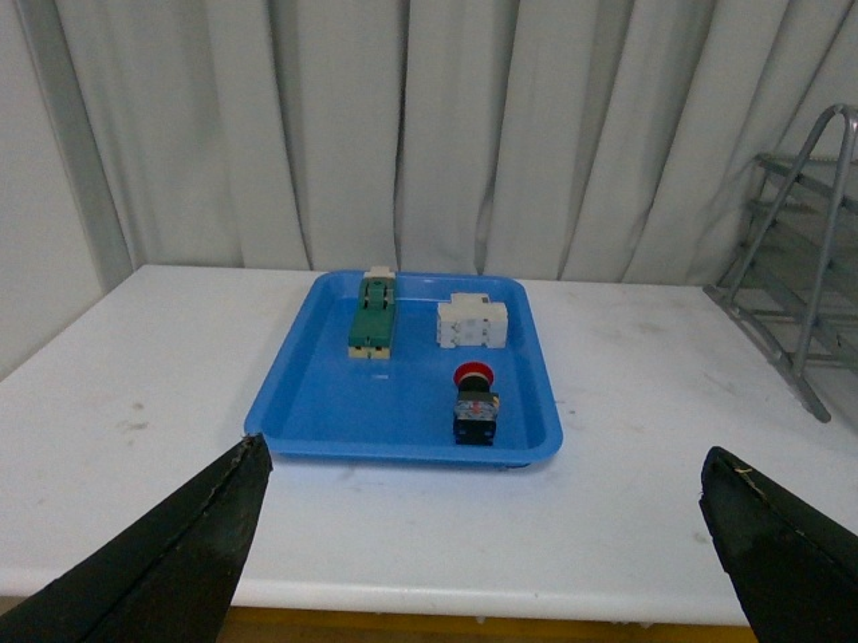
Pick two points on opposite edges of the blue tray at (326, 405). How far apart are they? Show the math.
Physical size ≈ 26.0 cm
Opposite edges: (275, 361), (546, 374)
Apparent size = √((546 − 275)² + (374 − 361)²) = 271 px
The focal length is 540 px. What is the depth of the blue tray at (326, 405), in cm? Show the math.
Distance = focal length × physical size / apparent size = 540 × 26.0 / 271 = 51.8 cm
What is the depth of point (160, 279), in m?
0.736
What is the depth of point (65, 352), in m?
0.577
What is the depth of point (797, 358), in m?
0.555
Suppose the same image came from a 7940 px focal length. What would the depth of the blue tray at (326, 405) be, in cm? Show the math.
Distance = focal length × physical size / apparent size = 7940 × 26.0 / 271 = 761.8 cm
